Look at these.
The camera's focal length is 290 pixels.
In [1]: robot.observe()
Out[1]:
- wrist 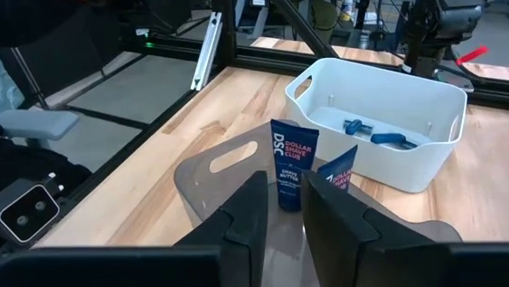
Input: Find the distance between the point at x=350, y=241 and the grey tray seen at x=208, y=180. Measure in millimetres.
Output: 227 millimeters.
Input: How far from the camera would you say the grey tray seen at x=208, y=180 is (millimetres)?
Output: 284 millimeters.
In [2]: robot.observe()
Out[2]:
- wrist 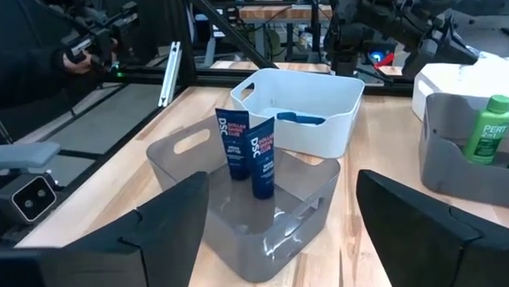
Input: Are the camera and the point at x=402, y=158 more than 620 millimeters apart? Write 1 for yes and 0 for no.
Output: 0
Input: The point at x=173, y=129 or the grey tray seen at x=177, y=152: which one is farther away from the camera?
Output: The point at x=173, y=129.
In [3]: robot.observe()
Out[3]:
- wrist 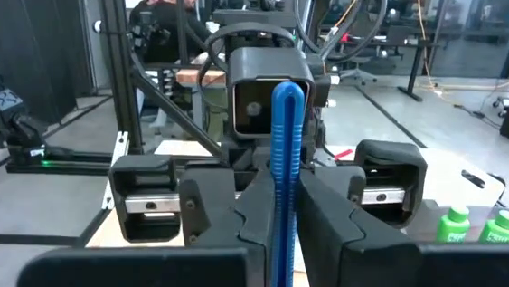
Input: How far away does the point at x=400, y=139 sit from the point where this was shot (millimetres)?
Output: 2897 millimeters.
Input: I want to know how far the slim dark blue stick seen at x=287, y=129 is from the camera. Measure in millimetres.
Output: 95 millimeters.
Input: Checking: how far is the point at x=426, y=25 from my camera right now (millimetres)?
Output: 4279 millimeters.
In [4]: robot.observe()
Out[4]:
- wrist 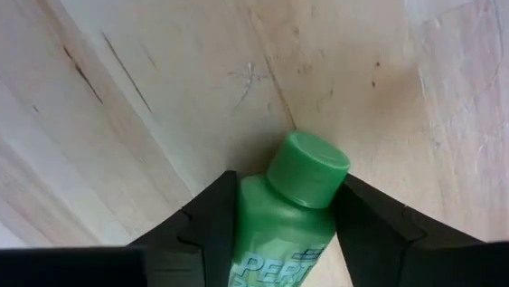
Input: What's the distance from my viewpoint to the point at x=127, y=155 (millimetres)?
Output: 96 millimeters.
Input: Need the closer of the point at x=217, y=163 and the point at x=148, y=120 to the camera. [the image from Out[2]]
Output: The point at x=217, y=163.
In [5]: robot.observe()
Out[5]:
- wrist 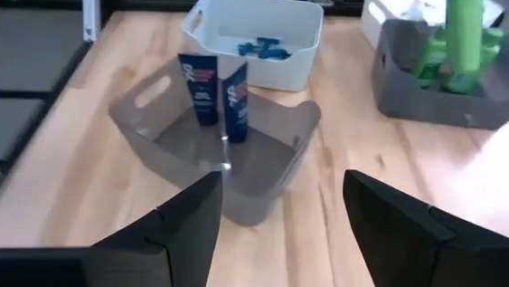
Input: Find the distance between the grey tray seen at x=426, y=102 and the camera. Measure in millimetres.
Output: 380 millimeters.
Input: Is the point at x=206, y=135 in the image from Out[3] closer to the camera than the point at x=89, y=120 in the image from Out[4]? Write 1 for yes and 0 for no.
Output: 0
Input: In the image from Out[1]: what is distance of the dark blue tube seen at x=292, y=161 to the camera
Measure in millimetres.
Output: 276 millimeters.
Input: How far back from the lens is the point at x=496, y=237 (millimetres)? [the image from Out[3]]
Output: 395 millimeters.
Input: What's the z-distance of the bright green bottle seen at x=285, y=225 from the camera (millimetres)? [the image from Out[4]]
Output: 85 millimeters.
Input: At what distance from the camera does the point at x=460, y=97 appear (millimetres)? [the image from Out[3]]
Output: 4150 millimeters.
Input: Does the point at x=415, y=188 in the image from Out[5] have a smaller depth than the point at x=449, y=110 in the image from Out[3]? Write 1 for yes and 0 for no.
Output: 1
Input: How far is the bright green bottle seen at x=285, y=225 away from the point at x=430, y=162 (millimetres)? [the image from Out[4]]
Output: 61 millimeters.
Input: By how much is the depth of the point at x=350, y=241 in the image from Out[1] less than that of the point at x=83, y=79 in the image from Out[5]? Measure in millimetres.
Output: 389 millimeters.
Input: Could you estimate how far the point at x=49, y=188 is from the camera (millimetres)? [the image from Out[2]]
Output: 381 millimeters.
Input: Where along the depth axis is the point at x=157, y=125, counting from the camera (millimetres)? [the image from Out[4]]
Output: 92 millimeters.
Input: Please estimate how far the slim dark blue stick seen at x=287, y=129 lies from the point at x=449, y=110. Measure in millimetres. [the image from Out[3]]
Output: 4518 millimeters.
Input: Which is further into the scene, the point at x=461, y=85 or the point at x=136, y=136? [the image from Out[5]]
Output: The point at x=461, y=85.
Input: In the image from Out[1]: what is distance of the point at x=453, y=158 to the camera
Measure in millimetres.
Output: 375 millimeters.
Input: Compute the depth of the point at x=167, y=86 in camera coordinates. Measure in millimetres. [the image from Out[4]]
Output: 86 millimeters.
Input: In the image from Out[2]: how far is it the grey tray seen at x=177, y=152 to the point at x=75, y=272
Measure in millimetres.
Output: 360 millimeters.
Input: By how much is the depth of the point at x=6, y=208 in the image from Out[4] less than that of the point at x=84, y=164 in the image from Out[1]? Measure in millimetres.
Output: 1507 millimeters.
